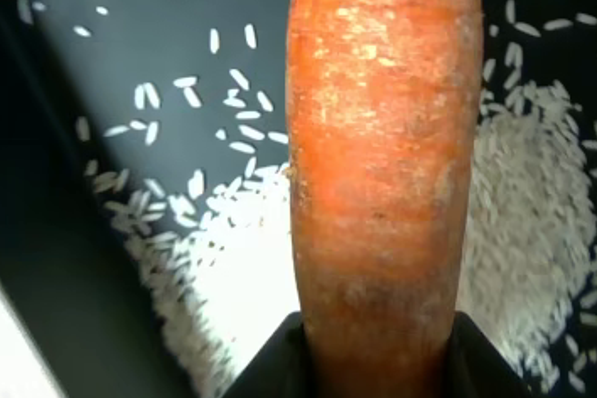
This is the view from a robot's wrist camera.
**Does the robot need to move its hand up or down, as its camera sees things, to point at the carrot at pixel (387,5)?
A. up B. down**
A

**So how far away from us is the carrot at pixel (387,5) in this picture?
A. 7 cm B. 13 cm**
A

